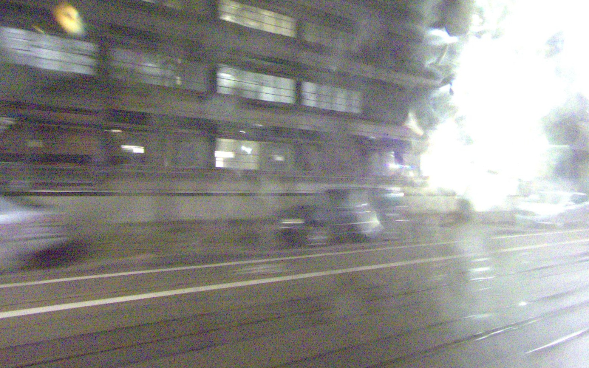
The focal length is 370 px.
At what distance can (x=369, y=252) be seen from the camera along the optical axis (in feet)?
28.5

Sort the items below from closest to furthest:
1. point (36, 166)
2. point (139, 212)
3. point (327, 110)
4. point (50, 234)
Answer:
point (50, 234)
point (139, 212)
point (36, 166)
point (327, 110)

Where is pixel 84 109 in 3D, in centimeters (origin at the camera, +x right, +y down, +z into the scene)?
(-1071, -368, 1896)

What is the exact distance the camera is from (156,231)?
26.9 ft

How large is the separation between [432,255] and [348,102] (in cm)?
1981

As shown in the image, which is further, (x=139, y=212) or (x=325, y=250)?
(x=139, y=212)

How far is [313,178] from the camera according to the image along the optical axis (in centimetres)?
2555

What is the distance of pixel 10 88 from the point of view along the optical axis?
683 inches

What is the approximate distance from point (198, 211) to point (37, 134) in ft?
36.1

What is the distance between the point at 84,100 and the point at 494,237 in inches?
759

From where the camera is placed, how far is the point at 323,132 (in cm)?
2586

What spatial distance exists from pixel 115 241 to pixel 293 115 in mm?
18248

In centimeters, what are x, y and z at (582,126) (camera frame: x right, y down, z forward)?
(1452, -280, 1860)

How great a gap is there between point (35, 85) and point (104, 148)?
4009 mm

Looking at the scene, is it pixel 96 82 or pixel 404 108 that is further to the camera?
pixel 404 108

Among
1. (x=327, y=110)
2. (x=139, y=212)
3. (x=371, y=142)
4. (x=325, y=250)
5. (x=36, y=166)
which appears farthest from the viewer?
(x=371, y=142)

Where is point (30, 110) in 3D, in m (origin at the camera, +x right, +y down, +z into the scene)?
(-11.50, -3.05, 16.23)

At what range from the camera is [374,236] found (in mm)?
11349

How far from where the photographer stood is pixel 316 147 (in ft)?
84.6

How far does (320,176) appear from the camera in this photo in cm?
2589

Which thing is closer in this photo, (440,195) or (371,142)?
(440,195)

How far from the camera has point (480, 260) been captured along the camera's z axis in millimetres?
7607

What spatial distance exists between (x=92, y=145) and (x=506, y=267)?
1918 cm
